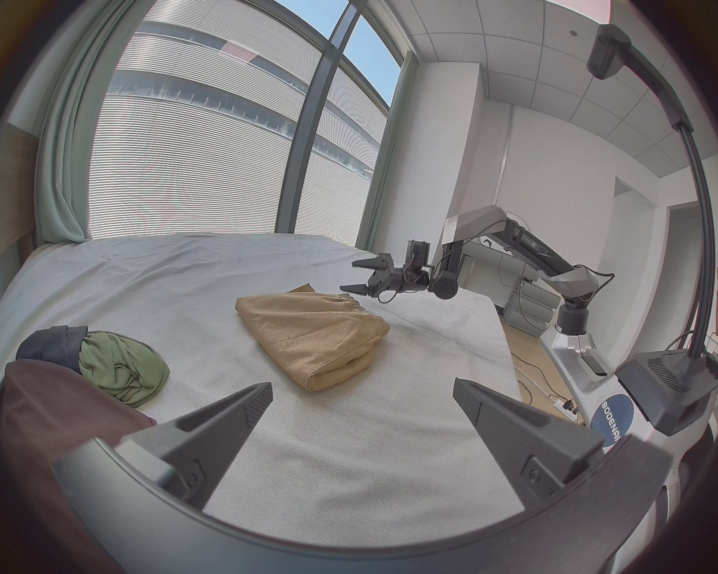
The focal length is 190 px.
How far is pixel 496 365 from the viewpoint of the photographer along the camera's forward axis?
1.321 ft

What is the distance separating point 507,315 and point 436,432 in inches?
98.51

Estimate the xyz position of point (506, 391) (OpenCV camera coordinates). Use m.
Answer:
(0.316, 0.222, 0.319)

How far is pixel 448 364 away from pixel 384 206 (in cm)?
198.4

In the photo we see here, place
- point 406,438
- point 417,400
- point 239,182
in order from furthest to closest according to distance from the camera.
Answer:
1. point 239,182
2. point 417,400
3. point 406,438

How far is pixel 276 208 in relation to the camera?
4.513 feet

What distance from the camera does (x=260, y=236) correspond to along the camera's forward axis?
3.512 ft

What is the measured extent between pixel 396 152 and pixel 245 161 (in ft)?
5.161

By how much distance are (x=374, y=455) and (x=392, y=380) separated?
13.6cm

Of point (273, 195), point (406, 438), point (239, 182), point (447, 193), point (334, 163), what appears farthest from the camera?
point (447, 193)

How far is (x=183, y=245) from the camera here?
2.019 ft

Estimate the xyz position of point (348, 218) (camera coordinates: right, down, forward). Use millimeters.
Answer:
(-105, -718, 1932)

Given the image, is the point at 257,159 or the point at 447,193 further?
the point at 447,193

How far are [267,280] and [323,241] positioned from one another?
928 millimetres

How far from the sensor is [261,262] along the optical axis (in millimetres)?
654

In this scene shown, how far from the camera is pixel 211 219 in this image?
3.215ft

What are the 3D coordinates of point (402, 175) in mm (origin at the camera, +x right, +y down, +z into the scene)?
(475, -1214, 1880)

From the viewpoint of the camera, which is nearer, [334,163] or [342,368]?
[342,368]

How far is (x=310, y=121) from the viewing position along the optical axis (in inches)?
44.19

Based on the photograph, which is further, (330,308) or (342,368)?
(330,308)

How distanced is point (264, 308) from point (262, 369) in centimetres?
12.3

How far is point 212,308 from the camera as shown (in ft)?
1.092

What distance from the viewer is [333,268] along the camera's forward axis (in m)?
0.802
